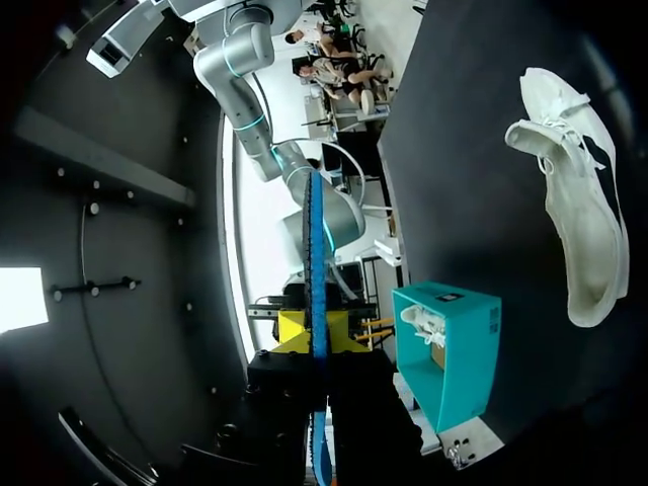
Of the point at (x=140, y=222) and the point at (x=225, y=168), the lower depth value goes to the point at (x=140, y=222).
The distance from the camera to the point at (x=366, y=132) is 1.96 m.
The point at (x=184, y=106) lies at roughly 2.66 m from the camera.
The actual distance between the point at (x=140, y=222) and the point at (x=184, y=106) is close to 2.41 m.
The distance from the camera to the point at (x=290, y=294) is 0.23 m.
